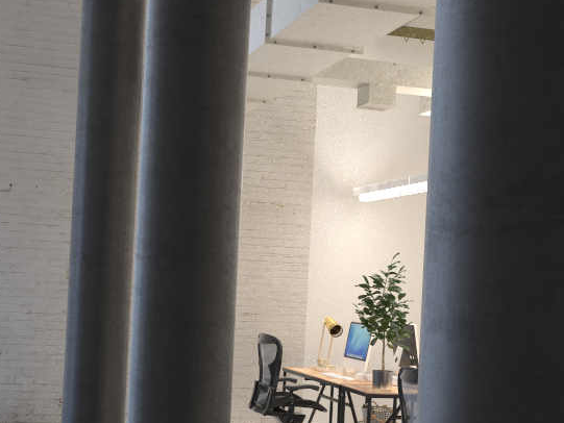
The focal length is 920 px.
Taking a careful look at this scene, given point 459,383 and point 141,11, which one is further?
point 141,11

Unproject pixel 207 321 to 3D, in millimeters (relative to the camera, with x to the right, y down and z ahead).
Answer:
(-358, 533, 4450)

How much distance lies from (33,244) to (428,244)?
729 cm

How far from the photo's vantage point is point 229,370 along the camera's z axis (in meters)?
4.57

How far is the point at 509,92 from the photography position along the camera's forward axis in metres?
1.61

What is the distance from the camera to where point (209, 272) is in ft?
14.6

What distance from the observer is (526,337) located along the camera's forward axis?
1.55 meters

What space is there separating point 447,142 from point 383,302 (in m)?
5.57

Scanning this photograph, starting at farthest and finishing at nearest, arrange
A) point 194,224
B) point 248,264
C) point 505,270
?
point 248,264 > point 194,224 > point 505,270

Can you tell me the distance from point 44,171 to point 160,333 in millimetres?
4639

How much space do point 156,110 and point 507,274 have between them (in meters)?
3.19

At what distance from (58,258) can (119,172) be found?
161cm

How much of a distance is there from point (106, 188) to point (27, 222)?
1536mm

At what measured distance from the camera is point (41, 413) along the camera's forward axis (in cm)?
848

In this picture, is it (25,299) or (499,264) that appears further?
(25,299)

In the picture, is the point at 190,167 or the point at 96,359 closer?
the point at 190,167

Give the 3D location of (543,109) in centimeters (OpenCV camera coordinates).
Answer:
(42, -16, 157)

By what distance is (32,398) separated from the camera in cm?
847

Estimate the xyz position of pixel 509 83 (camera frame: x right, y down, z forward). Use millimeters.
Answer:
(377, -212, 1610)

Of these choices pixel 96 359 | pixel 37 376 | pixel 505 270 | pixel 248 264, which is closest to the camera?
pixel 505 270

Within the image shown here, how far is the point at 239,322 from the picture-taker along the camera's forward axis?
918 cm

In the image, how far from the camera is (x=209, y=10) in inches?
179

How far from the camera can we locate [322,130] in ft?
31.5
